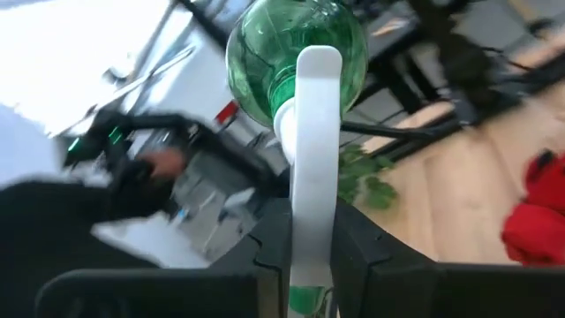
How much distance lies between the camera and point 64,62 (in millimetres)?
3611

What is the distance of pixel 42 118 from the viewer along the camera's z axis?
135.82 inches

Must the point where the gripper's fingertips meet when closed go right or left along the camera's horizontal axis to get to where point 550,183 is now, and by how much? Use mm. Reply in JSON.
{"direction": "right", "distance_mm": 334}

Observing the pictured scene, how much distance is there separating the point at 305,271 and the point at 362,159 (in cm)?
61.4

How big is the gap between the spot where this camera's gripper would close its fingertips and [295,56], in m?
0.08

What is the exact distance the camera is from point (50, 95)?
11.746 feet

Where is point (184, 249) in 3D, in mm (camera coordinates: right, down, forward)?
(-943, 879, 2825)

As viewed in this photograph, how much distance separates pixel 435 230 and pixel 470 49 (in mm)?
351

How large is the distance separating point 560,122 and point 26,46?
4576mm

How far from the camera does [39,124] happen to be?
10.769 ft

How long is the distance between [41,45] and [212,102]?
2.46m

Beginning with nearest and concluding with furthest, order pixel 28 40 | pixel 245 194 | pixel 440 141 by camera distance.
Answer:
pixel 440 141, pixel 245 194, pixel 28 40

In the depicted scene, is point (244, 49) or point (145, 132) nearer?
point (244, 49)

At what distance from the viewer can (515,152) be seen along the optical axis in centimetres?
49.4

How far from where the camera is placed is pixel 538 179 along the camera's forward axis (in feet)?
1.23

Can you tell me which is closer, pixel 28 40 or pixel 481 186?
pixel 481 186

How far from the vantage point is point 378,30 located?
1231mm

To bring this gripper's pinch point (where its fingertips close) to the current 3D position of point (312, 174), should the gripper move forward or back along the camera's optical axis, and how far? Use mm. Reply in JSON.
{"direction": "back", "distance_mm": 21}

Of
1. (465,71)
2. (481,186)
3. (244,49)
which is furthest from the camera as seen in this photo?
(465,71)

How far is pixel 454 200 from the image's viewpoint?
51.7 centimetres

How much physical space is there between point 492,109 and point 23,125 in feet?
13.47

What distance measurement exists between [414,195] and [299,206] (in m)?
0.59

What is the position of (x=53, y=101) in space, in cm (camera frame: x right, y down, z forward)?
(-289.6, -76.4, 361.4)

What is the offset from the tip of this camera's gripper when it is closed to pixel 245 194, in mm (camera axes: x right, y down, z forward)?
(-211, 180, 1572)

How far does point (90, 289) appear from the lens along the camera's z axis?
0.03 m

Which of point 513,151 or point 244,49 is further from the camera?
point 513,151

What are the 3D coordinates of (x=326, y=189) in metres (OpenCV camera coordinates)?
(0.014, 0.009, 0.088)
